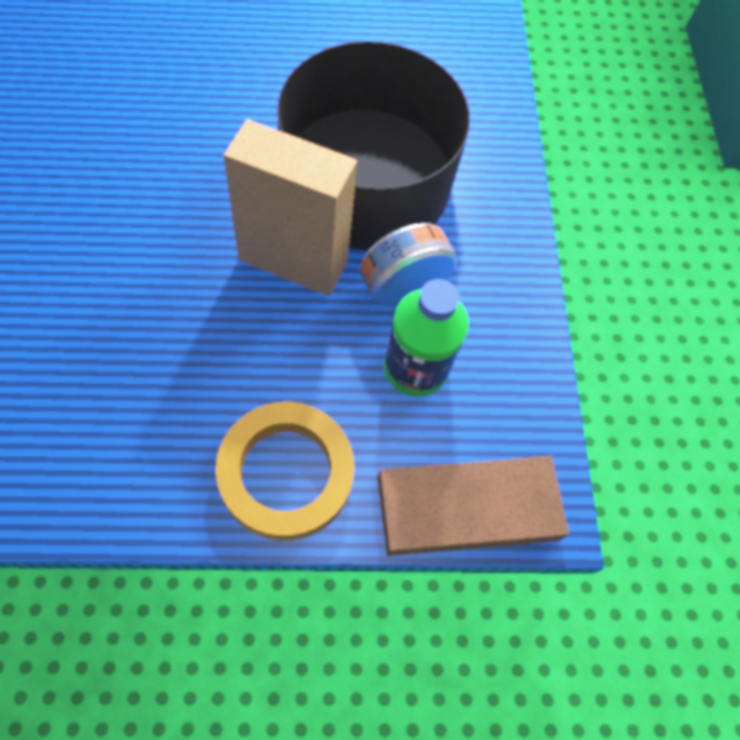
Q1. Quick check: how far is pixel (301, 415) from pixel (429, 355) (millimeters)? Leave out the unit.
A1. 123

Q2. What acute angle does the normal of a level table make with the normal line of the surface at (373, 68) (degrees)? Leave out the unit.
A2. 90

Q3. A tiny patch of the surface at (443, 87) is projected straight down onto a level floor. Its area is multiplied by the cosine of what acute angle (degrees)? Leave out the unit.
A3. 90

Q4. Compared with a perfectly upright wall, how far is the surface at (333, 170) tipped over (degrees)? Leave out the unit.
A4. 90

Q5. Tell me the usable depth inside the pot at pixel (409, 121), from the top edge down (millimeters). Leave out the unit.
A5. 89

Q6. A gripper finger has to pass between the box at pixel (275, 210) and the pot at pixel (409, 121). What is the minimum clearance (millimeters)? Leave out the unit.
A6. 15

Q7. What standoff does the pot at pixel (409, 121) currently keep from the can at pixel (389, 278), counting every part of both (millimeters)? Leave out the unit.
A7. 30

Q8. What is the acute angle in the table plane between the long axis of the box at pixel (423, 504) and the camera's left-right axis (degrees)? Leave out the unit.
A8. 7

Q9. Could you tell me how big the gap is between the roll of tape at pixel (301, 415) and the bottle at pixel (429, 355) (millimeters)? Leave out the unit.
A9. 69

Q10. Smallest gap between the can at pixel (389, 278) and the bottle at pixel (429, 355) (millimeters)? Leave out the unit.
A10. 31

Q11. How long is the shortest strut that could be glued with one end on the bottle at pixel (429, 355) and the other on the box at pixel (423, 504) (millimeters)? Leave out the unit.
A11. 72

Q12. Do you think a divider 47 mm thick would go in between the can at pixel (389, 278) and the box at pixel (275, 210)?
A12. No

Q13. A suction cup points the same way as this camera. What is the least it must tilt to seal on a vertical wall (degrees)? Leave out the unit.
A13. 65

